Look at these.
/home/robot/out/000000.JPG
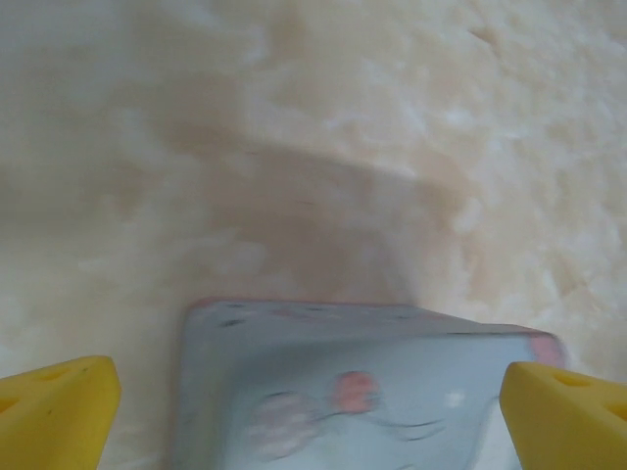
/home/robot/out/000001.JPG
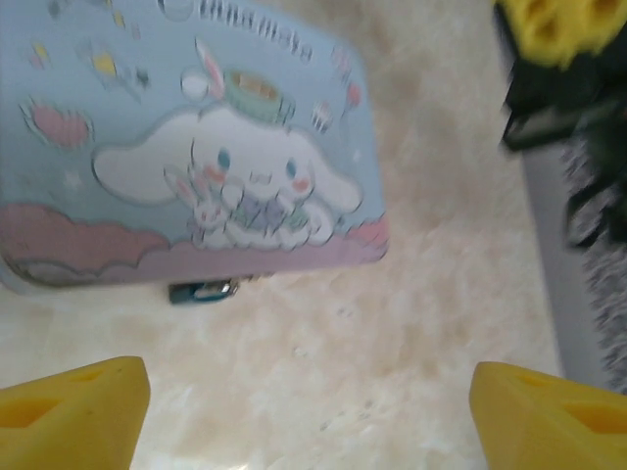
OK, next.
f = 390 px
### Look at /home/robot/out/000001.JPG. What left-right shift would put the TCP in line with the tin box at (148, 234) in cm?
Left by 5.5 centimetres

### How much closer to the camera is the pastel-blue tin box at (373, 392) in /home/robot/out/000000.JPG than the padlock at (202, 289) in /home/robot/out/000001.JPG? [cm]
9.3 centimetres

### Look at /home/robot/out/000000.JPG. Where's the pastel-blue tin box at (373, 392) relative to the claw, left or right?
Right

